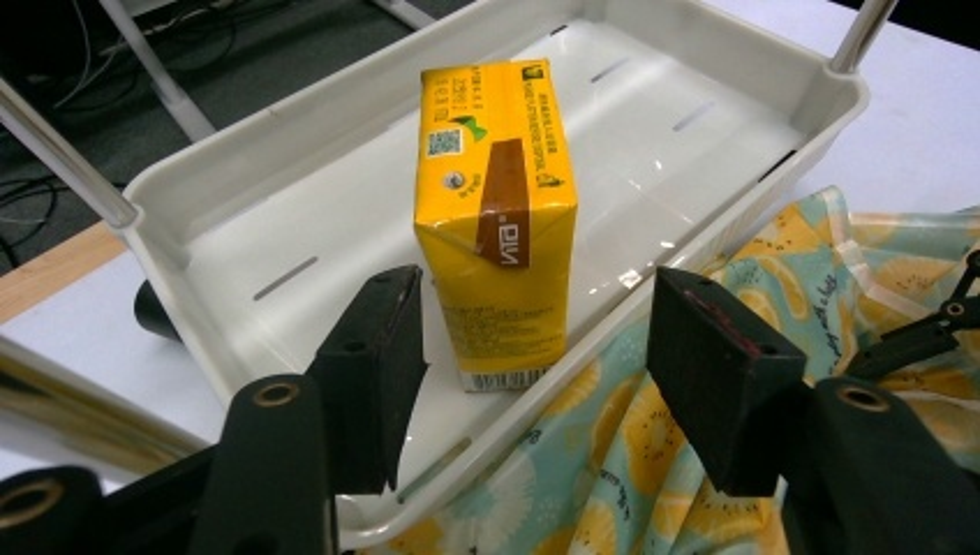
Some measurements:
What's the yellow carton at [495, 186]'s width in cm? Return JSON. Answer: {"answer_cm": 4}
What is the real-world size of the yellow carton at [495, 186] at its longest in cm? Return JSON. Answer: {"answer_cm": 12}
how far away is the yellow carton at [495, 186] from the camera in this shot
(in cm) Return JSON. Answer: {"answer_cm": 12}
